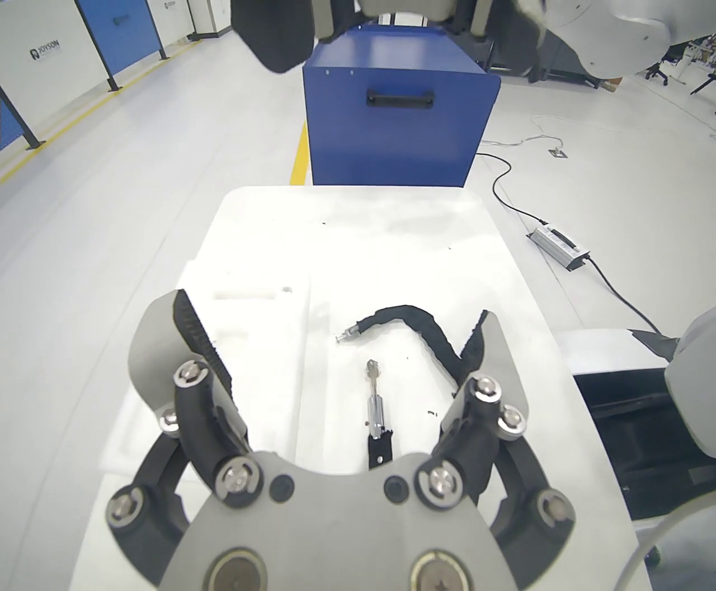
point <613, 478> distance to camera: 28 cm.
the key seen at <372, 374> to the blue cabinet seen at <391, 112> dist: 55 cm.
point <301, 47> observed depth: 15 cm.
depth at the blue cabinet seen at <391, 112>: 57 cm.
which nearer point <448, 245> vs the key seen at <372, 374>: The key seen at <372, 374>.
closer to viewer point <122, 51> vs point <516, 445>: Point <516, 445>.
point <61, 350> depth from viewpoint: 101 cm.
